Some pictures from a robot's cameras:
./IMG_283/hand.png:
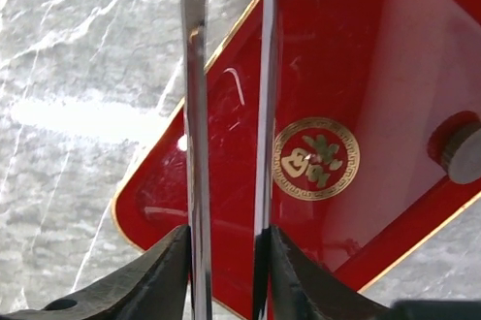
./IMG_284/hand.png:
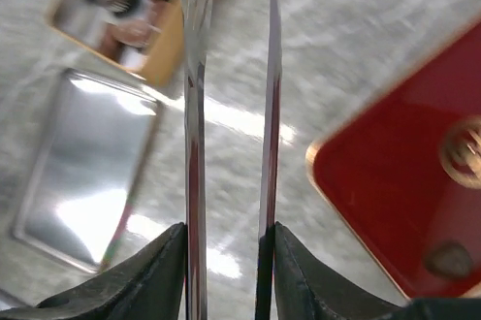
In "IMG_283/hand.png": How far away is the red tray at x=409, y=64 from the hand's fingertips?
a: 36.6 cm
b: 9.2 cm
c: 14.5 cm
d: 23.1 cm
c: 14.5 cm
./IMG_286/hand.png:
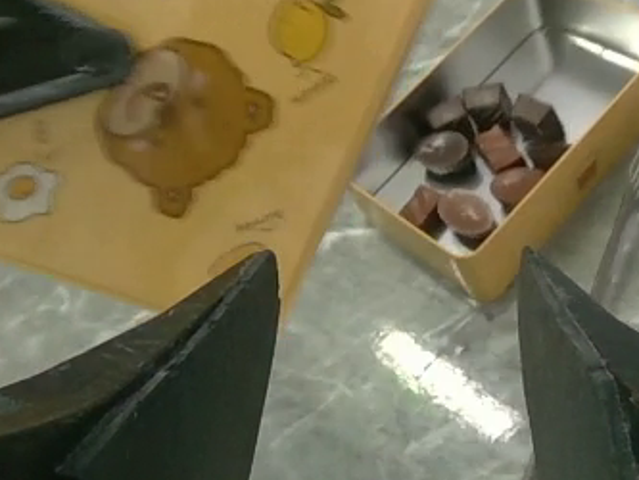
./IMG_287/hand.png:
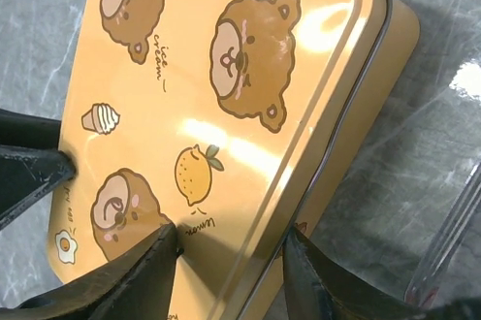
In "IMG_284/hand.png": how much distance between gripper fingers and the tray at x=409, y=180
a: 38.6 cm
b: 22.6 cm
b: 22.6 cm
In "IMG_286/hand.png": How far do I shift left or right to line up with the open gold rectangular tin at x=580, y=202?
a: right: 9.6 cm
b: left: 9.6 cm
a: right: 9.6 cm
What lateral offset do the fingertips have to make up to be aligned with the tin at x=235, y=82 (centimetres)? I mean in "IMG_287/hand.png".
Right: 0.3 cm
